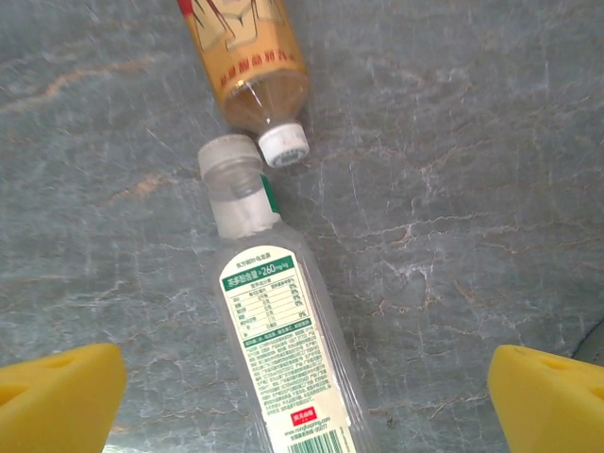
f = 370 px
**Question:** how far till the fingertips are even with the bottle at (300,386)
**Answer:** Roughly 62mm ahead of the tips.

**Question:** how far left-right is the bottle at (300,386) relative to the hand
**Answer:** 3mm left.

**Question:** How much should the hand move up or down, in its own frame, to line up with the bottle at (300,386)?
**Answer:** Target offset 83mm down.

